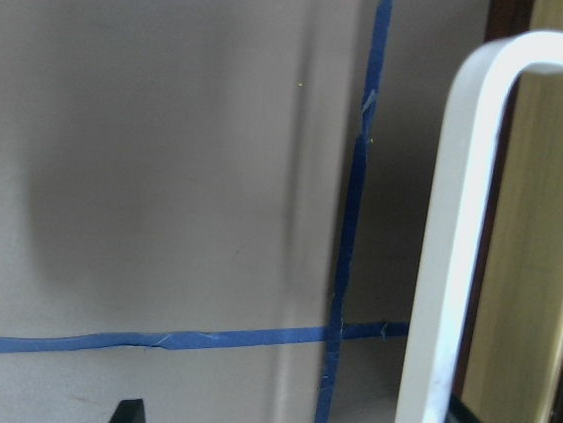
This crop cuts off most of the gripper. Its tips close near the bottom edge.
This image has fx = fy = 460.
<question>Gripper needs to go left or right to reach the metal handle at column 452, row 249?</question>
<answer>For the metal handle at column 452, row 249, it's right.</answer>
